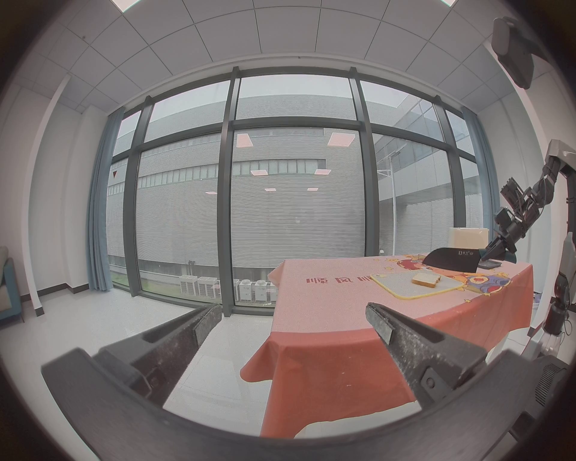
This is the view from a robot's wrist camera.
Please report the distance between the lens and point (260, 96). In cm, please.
Estimated at 148.0 cm.
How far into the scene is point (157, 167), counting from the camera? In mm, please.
It's about 1531 mm away.
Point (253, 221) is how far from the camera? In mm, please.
1551 mm, roughly.
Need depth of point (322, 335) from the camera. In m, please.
Around 0.216 m.
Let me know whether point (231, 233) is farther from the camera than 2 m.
no
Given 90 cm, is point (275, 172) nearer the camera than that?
no
